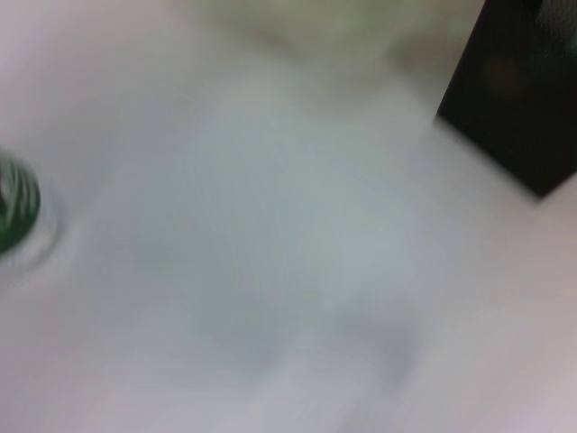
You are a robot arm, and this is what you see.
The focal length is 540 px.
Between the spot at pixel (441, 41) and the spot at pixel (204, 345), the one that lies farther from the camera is the spot at pixel (441, 41).
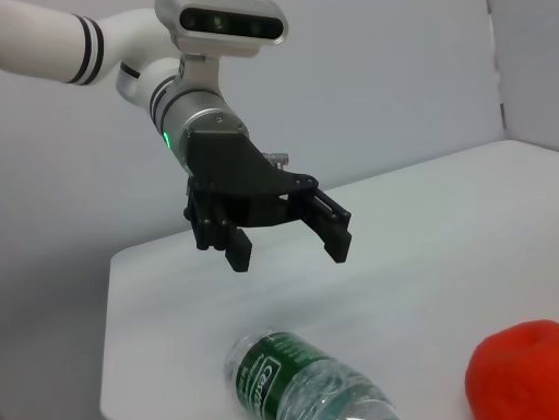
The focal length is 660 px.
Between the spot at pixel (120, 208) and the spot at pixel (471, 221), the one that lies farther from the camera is the spot at pixel (120, 208).
